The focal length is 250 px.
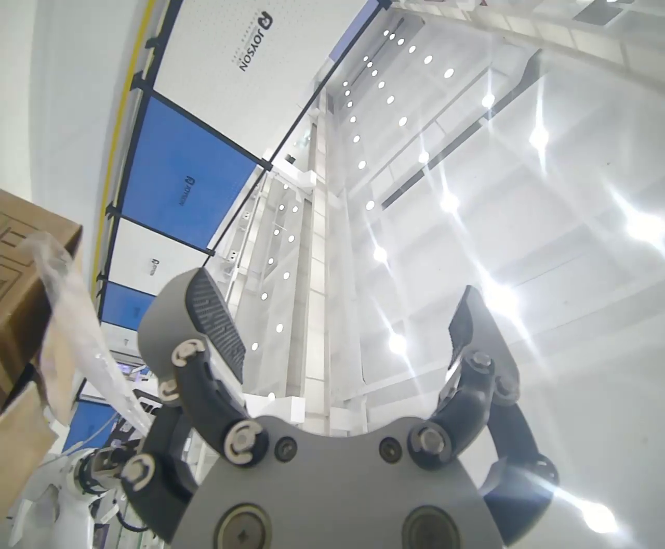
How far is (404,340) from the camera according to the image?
5.06 meters

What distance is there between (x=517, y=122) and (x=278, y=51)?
4.90 meters

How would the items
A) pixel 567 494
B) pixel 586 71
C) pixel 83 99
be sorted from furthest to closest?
pixel 586 71
pixel 567 494
pixel 83 99

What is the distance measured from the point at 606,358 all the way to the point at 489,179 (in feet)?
11.24

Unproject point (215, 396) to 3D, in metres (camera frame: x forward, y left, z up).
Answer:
(0.073, 0.037, -0.037)

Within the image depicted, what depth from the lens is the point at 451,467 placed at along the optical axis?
6.0 centimetres

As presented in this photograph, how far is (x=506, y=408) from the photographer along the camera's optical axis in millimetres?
79

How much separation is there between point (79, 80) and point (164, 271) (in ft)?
8.00

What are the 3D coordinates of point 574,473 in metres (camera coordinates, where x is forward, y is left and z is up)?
(2.726, -2.909, -2.479)

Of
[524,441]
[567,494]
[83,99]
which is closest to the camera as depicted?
[524,441]

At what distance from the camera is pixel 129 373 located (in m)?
4.87

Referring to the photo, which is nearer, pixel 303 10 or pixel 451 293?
pixel 303 10

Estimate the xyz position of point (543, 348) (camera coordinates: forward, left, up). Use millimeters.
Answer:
(3388, -2872, -1046)

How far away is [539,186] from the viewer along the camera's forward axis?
3.99 m

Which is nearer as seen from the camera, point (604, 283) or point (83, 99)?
point (83, 99)

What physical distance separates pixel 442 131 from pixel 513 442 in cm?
683.8

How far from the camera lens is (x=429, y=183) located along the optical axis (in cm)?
551.0

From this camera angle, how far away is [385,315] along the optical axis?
5.54 m

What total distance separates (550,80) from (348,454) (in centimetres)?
673.4

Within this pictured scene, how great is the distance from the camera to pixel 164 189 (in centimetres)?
234.9

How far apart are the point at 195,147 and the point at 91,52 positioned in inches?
37.97

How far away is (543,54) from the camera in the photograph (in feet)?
14.24
